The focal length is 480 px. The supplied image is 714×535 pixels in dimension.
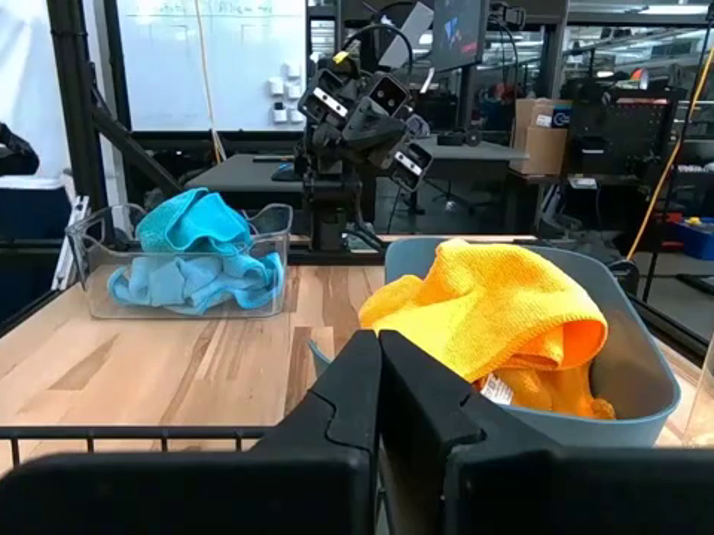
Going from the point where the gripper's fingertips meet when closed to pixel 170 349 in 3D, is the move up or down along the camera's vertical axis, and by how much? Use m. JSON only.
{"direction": "down", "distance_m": 0.069}

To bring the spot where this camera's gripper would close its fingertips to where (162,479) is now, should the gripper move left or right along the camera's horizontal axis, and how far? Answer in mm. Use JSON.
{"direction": "left", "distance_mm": 20}

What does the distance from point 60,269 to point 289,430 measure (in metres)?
0.731

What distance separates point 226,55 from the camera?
130.78 inches

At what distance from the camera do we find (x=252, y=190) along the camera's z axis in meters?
1.092

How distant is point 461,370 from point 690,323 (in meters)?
3.085

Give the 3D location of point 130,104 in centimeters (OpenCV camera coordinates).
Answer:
(-155.3, -111.3, 322.3)

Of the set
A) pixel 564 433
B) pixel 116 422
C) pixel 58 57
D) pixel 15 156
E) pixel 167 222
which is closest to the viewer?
pixel 564 433

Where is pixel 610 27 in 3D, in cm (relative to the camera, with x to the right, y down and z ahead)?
(185.8, -176.5, 360.2)

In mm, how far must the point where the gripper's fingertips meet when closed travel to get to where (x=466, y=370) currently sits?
191

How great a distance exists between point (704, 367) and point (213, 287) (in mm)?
477

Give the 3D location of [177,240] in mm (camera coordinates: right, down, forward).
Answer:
(-205, -31, 543)

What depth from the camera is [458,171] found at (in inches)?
44.93

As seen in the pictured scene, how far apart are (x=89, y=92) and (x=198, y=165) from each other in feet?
9.610

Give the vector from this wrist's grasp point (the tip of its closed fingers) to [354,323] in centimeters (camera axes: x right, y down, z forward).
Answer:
(-0.9, 4.8, 47.4)

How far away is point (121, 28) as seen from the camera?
308.4 cm

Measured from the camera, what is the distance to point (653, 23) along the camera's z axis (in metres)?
3.655

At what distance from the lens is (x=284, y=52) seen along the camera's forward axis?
11.252ft

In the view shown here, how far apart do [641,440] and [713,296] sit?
3639 mm

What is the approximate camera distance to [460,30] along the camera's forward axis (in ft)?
4.013

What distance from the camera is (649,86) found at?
2.353m

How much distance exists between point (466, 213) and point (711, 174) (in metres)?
1.345

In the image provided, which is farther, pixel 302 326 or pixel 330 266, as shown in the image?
pixel 330 266

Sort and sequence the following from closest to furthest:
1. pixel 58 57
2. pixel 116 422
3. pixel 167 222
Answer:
pixel 116 422 < pixel 167 222 < pixel 58 57

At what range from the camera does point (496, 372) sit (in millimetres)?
295

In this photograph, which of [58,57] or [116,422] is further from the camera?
[58,57]
